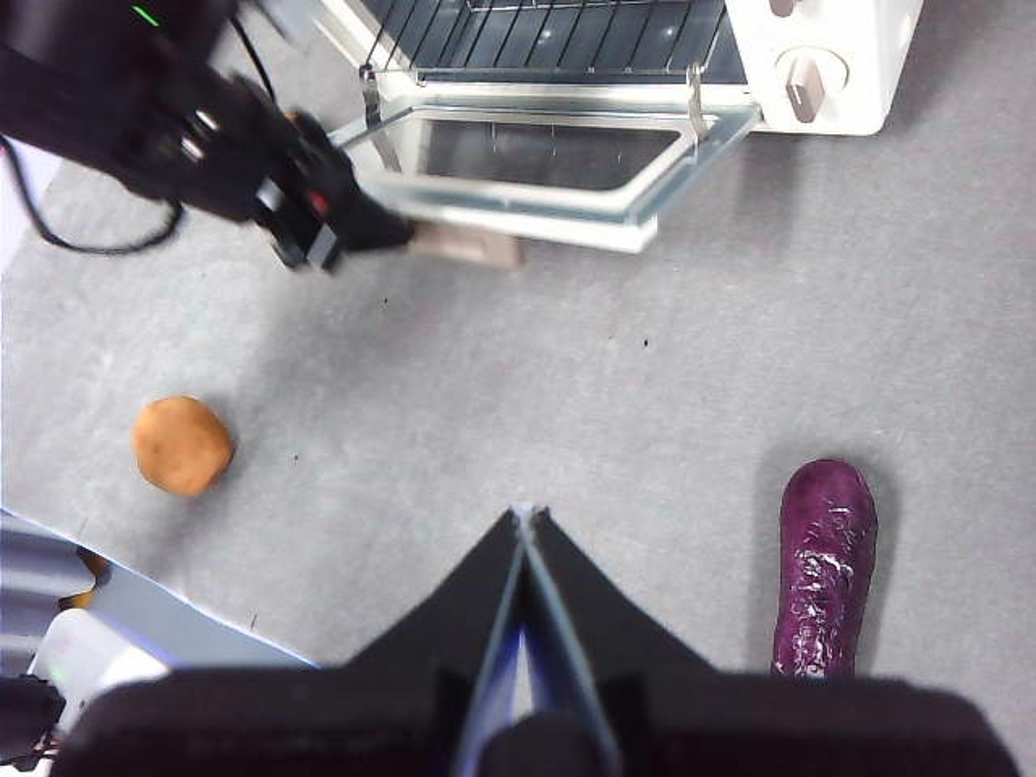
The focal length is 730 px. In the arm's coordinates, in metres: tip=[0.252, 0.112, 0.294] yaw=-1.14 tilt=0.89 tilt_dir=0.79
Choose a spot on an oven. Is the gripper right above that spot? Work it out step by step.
Oven: pixel (810, 55)
Going straight down, the gripper lands at: (753, 662)
Gap right in the image ≈ 0.076 m
Gap up in the image ≈ 0.273 m
Image right, in the arm's axes = (cos(yaw), sin(yaw)) = (cos(-1.14), sin(-1.14)) = (0.418, -0.909)
Image up, in the arm's axes = (-sin(yaw), cos(yaw)) = (0.909, 0.418)
Move = gap right × image right + gap up × image up = 0.076 × (0.418, -0.909) + 0.273 × (0.909, 0.418) = (0.280, 0.045) m
Goal = tip + move = (0.252, 0.112) + (0.280, 0.045) = (0.532, 0.157) m
Length of the move = √(0.280² + 0.045²) = 0.284 m
Lined up (within 0.02 m)? 0.284 ≥ 0.02, so no
